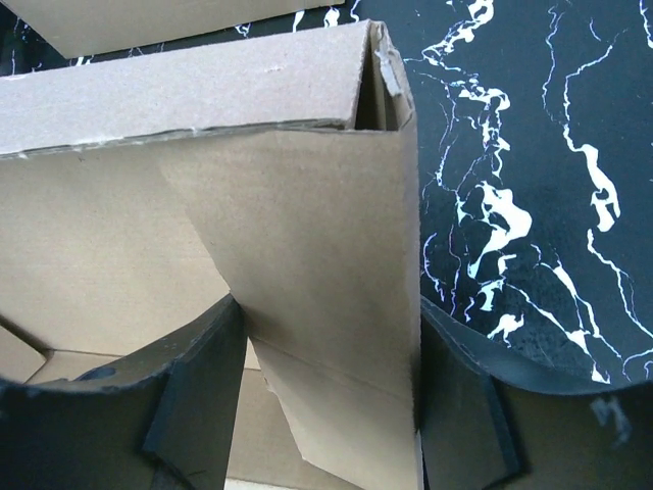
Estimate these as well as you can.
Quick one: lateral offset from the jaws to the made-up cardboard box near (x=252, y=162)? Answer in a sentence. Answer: Measured sideways from the fingers, the position of the made-up cardboard box near (x=252, y=162) is 15 mm to the left.
